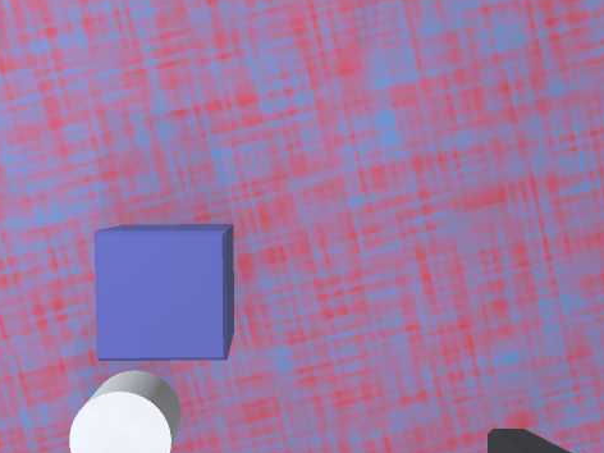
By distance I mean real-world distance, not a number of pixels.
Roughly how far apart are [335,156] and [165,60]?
0.206ft

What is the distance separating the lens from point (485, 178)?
0.628 ft

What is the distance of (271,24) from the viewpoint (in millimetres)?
184

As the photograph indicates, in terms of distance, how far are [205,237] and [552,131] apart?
0.391 ft

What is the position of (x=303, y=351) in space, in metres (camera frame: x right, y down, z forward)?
(0.001, 0.042, 0.191)

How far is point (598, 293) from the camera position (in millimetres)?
196

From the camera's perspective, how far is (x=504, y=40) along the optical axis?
18.9cm

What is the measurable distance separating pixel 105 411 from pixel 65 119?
92 mm

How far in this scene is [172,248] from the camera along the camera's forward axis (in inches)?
5.95

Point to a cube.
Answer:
[164,292]

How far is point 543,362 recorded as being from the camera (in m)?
0.196

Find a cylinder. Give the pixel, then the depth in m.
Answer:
(126,430), 0.168 m

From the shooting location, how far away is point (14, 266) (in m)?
0.183

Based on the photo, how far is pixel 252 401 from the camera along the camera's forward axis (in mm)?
191

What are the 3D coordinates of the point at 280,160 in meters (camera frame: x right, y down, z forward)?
(-0.007, -0.021, 0.187)
